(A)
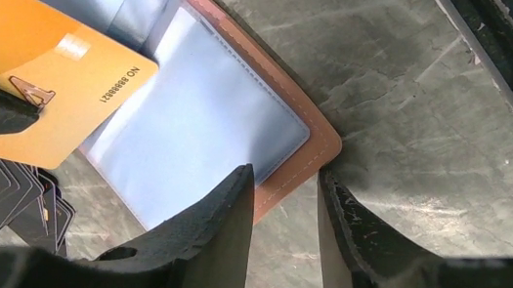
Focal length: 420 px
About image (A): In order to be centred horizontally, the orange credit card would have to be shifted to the right.
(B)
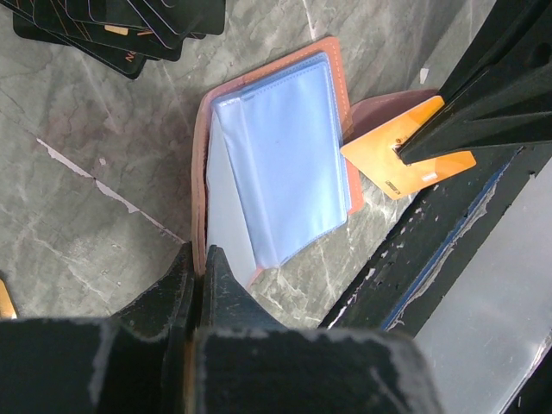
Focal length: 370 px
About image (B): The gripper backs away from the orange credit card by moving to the left.
